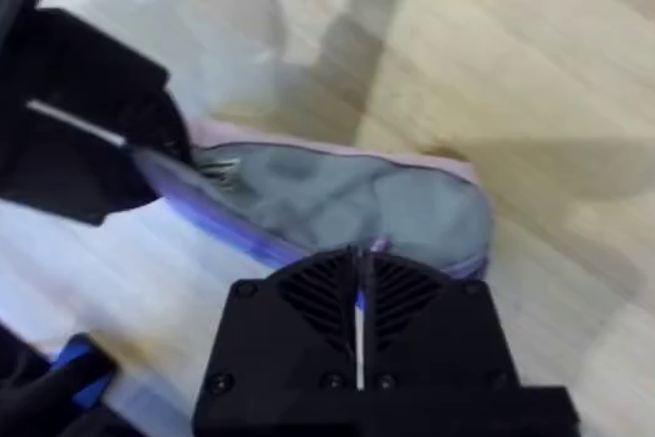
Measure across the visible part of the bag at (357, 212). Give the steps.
Physical span ≈ 18.4 cm
Opposite edges: (148, 179), (490, 234)
Span in the image = √((490 - 148)² + (234 - 179)²) = 346 px
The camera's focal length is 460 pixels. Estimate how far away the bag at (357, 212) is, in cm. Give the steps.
Distance from the camera = focal length × physical span / span in the image = 460 × 18.4 / 346 = 24.5 cm
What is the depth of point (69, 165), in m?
0.205
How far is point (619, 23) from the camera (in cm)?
26.5
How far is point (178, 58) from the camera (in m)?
0.316
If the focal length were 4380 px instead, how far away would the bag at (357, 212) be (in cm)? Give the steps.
Distance from the camera = focal length × physical span / span in the image = 4380 × 18.4 / 346 = 232.9 cm
